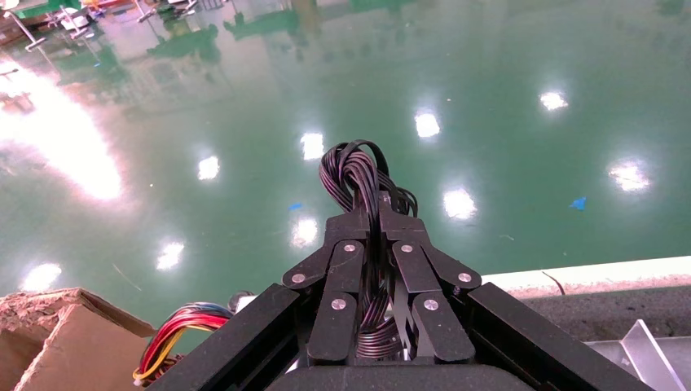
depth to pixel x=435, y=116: 237 centimeters
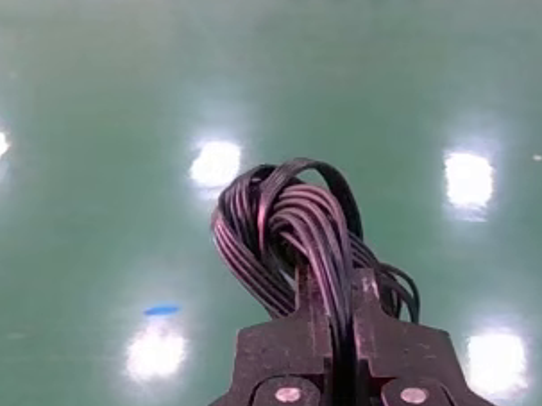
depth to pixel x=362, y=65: 308 centimeters
